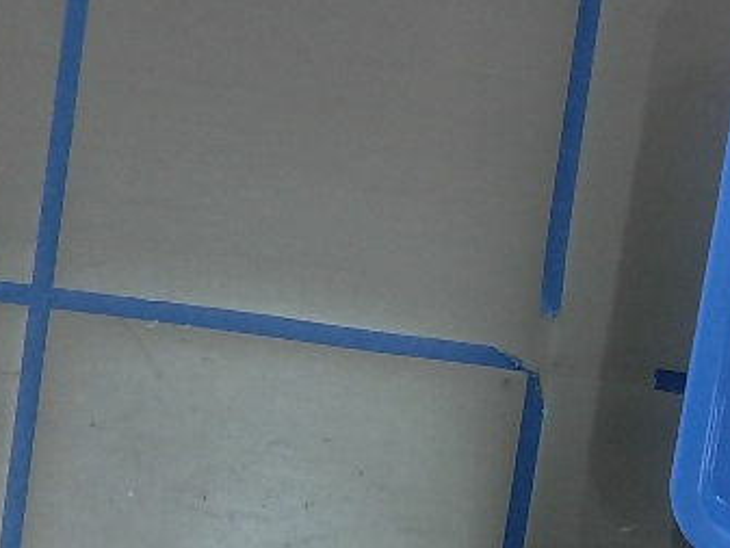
In this image, the depth of the surface at (176, 507) is roughly 0.491 meters.
The z-distance from the camera to the surface at (339, 37) is 0.491 meters.
Judging by eye, the surface at (525, 256) is 0.477 meters from the camera.
